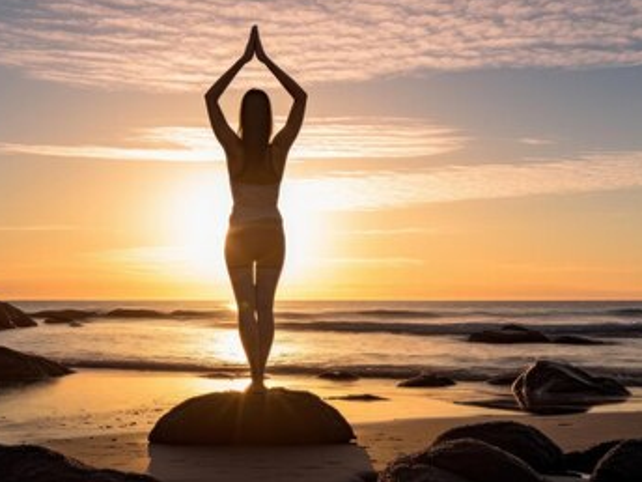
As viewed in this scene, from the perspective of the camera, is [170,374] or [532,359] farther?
[532,359]

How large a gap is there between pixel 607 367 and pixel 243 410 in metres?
14.3

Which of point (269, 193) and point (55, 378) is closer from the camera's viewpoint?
point (269, 193)

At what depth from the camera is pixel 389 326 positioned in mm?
49099

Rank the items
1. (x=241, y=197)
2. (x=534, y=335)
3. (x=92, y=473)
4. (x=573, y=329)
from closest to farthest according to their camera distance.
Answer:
(x=92, y=473) → (x=241, y=197) → (x=534, y=335) → (x=573, y=329)

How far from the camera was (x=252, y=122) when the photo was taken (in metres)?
8.39

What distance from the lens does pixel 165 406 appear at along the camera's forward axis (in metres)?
11.9

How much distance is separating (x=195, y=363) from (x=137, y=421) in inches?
427

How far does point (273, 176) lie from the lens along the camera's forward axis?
8519 mm

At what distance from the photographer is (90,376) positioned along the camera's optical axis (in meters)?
16.9

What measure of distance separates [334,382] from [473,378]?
3095mm

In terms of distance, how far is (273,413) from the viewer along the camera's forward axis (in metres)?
8.30

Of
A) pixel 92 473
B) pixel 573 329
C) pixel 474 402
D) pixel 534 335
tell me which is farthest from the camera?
pixel 573 329

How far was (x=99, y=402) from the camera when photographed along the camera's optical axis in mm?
12239

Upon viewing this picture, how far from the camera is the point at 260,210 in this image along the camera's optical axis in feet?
27.9

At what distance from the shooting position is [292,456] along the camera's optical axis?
7.44 m

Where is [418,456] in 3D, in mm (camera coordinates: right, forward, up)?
(675, 6076, -1494)

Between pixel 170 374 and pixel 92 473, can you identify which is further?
pixel 170 374

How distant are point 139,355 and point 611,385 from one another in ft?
43.6

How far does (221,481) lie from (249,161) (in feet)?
10.9

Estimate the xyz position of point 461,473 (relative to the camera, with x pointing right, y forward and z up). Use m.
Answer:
(0.92, 5.76, -1.52)

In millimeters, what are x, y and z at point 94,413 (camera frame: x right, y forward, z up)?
(-2876, 10883, -2190)

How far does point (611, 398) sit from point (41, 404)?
8516 mm
